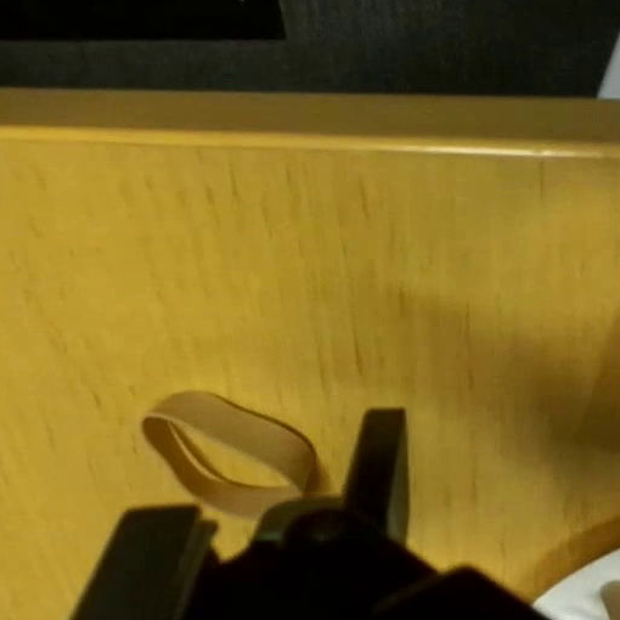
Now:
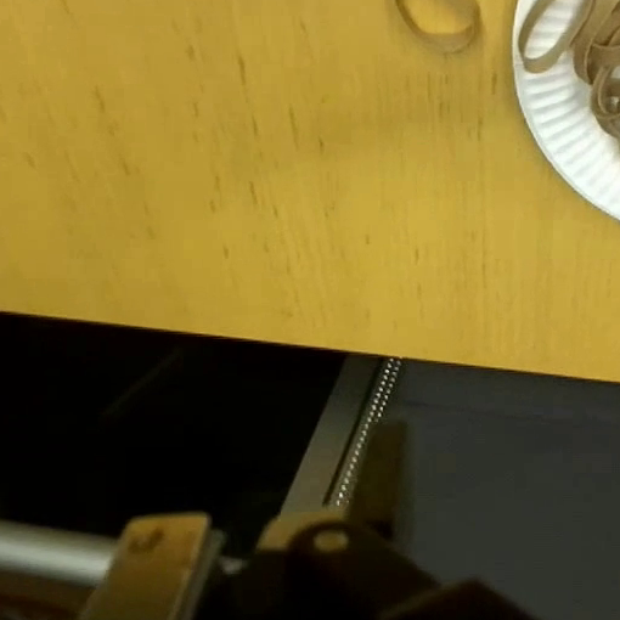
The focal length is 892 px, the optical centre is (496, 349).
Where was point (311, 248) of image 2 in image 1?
out of view
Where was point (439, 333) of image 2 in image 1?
out of view
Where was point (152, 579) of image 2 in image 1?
on the gripper
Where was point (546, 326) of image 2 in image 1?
out of view
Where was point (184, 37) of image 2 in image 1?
[1, 617]
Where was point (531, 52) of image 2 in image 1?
out of view
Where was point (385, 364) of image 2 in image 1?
out of view
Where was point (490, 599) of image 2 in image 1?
on the gripper
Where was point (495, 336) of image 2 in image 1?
out of view
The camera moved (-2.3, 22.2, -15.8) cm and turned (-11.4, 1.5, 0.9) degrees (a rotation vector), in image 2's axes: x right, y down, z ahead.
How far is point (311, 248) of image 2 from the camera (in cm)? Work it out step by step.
In image 1: out of view, so can't triangulate
Depth ≈ 62.9 cm
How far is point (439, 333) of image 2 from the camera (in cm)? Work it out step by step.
In image 1: out of view, so can't triangulate
Depth ≈ 66.6 cm
